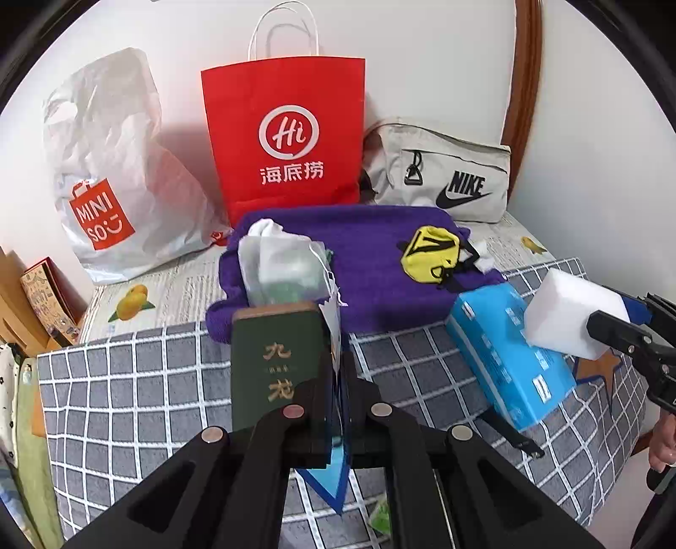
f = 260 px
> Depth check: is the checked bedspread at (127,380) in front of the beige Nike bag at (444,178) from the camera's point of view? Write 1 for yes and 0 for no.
1
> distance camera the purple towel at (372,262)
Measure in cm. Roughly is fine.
I'd estimate 36 centimeters.
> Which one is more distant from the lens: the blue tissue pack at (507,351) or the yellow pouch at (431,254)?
The yellow pouch is more distant.
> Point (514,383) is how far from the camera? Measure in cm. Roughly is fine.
18 centimeters from the camera.
